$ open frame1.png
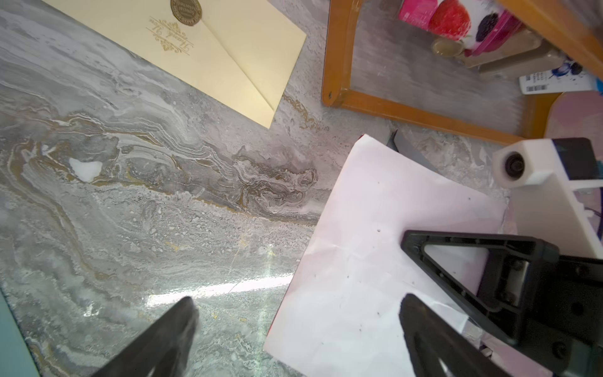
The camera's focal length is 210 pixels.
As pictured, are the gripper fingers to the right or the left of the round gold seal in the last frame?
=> right
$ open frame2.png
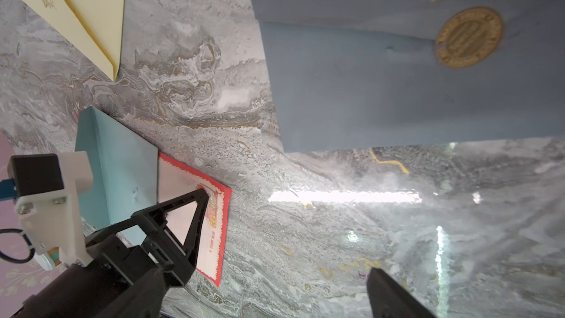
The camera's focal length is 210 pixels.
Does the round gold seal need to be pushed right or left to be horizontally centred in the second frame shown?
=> left
